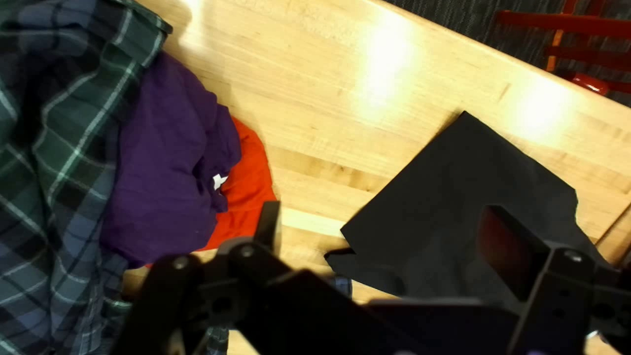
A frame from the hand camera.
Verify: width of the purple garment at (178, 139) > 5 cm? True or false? true
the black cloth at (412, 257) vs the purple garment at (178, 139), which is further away the black cloth
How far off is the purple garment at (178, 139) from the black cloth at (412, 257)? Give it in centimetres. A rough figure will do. ~34 cm
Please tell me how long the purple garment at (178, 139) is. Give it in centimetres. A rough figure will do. ~20 cm
